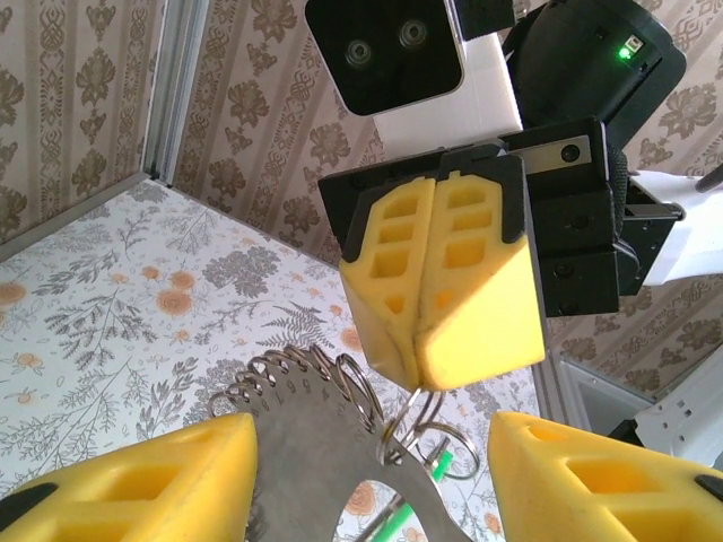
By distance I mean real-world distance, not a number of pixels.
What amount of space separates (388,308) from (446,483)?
0.465 metres

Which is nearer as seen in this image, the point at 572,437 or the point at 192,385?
the point at 572,437

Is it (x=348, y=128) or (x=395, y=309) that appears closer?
(x=395, y=309)

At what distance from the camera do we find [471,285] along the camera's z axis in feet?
0.328

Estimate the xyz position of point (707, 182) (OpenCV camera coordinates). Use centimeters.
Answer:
(20.7, -5.4, 26.3)

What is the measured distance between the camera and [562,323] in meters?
0.785

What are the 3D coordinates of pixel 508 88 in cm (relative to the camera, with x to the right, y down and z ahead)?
(4.9, -6.2, 14.8)

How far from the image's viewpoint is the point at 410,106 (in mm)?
152

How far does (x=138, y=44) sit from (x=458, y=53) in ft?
1.982

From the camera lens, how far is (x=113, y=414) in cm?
40.2

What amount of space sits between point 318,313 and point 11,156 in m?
0.395

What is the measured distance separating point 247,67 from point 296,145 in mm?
132

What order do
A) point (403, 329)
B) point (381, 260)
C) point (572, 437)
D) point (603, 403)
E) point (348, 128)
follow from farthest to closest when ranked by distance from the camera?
point (603, 403)
point (348, 128)
point (381, 260)
point (403, 329)
point (572, 437)

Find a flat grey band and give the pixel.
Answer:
(328,452)

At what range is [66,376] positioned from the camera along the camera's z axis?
16.13 inches

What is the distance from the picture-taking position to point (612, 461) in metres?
0.071

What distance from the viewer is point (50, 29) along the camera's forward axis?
443 millimetres

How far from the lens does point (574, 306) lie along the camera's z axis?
0.158m
